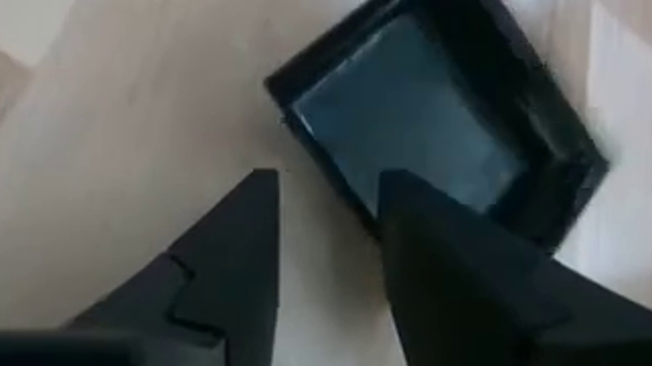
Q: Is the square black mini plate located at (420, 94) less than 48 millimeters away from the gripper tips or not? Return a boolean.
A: true
